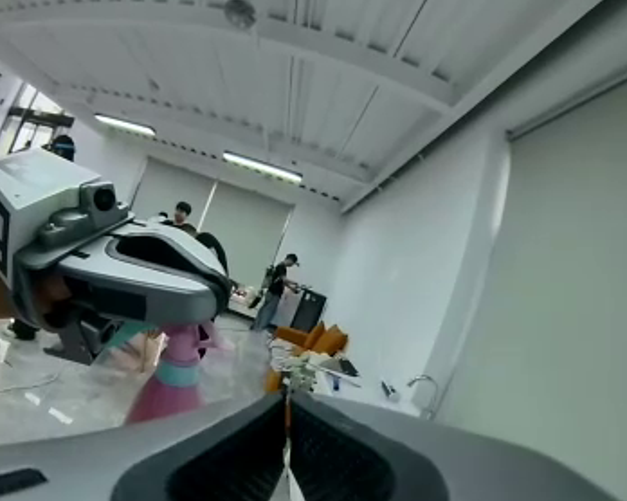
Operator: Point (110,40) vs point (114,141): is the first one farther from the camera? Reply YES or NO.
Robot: NO
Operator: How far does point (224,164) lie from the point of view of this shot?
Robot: 15.0 ft
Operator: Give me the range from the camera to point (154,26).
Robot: 4.7 ft
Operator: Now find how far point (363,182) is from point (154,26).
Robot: 8.9 ft
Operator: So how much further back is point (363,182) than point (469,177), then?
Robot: 5.9 ft
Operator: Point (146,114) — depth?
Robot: 10.0 ft
